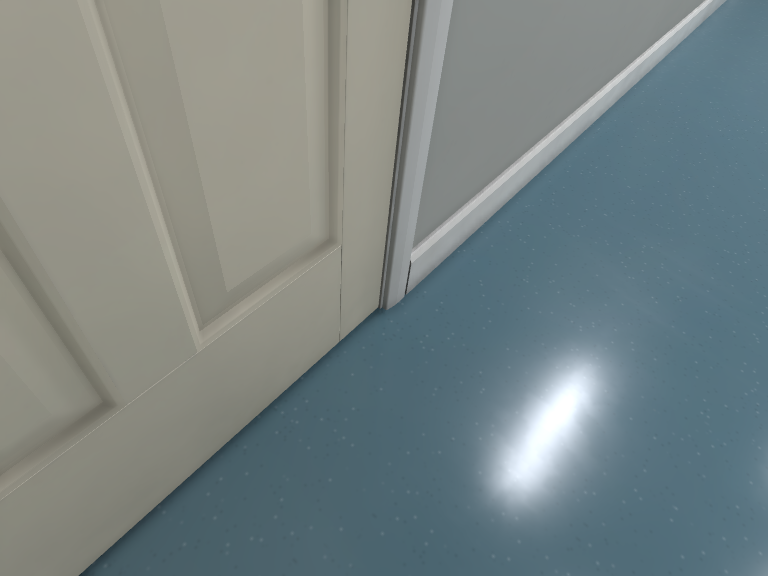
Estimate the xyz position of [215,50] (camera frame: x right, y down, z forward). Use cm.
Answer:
(-13.1, -18.4, 40.0)

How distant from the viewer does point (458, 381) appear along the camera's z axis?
0.863m

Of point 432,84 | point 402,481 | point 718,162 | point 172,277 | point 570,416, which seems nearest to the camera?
point 172,277

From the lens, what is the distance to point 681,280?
3.493ft

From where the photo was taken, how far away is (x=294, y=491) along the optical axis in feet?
2.375

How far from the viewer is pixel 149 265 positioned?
45.8 centimetres

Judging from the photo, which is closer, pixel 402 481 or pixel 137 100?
pixel 137 100

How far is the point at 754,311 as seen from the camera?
3.356 ft

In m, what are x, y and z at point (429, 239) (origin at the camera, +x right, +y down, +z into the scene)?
(0.083, -0.088, 0.941)

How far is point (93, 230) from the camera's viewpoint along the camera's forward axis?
395mm

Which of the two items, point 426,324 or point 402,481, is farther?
point 426,324

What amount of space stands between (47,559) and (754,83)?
219.2 cm

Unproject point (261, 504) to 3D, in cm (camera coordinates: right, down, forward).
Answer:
(-16.8, 29.7, 70.9)

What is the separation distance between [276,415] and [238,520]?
15.8cm

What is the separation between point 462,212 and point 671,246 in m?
0.500

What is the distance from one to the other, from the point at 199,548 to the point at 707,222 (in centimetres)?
122.6

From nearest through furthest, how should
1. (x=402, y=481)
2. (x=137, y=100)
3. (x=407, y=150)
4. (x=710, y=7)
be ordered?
(x=137, y=100)
(x=407, y=150)
(x=402, y=481)
(x=710, y=7)

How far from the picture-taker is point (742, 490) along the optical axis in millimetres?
776

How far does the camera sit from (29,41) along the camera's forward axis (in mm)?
297

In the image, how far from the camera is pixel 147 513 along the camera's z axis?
2.234 ft

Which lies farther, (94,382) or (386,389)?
(386,389)

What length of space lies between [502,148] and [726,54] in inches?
55.62

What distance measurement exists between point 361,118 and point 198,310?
283 millimetres
